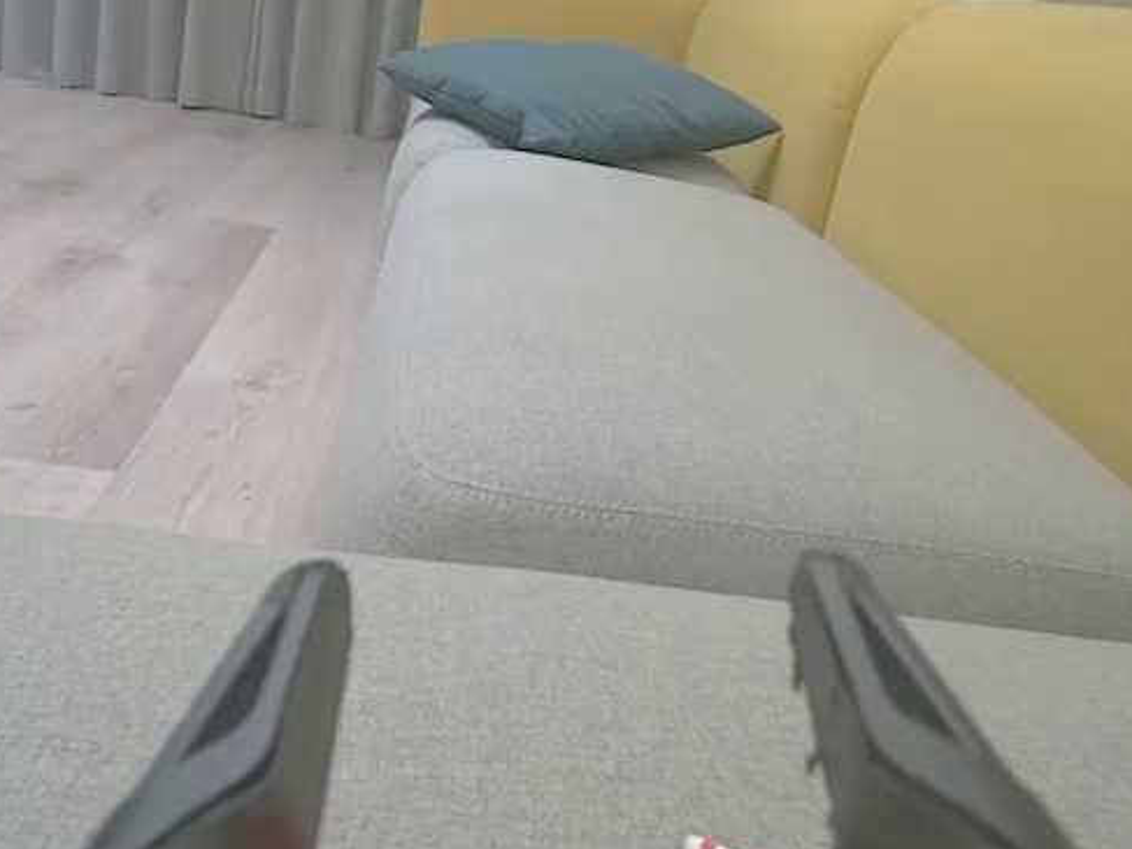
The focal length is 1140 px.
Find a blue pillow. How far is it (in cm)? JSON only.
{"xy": [598, 103], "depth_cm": 168.3}
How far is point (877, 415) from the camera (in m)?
0.78
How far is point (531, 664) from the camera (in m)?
0.41
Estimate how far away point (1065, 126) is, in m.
1.08
